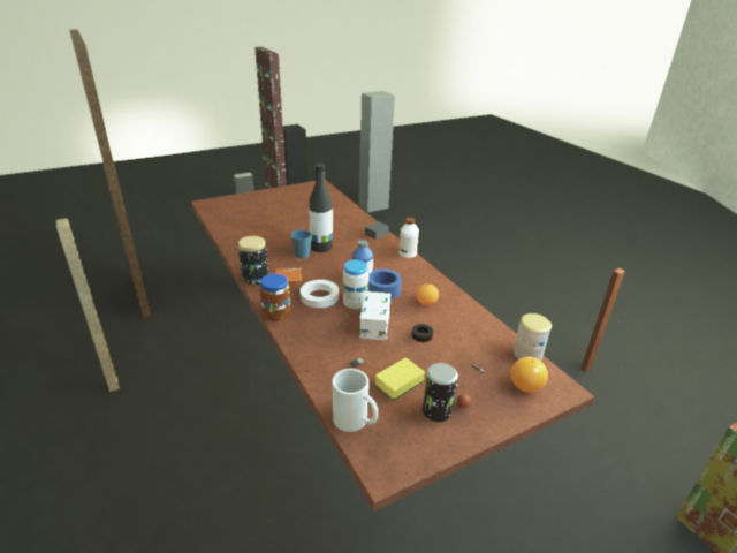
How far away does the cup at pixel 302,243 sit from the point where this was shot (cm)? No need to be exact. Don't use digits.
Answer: One hundred sixty-nine centimetres.
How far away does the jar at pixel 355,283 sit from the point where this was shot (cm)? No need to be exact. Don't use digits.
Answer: One hundred forty-four centimetres.
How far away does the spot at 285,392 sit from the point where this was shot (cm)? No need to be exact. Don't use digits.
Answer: Two hundred fifty centimetres.
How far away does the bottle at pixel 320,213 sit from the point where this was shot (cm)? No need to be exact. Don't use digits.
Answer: One hundred sixty-nine centimetres.
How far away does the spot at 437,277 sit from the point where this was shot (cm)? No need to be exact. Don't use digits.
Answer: One hundred sixty-five centimetres.
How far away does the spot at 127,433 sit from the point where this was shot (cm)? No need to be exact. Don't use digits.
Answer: Two hundred twenty-five centimetres.
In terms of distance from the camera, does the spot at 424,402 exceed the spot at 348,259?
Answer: No.
